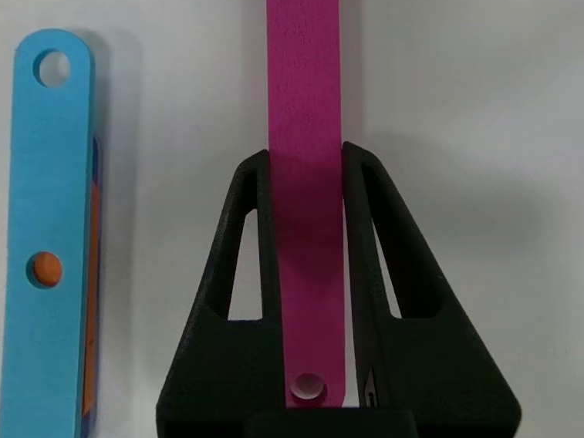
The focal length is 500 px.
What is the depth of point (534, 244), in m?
0.125
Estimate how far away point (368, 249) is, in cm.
9.7
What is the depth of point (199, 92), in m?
0.133
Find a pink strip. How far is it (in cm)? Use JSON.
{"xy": [305, 96], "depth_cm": 12.2}
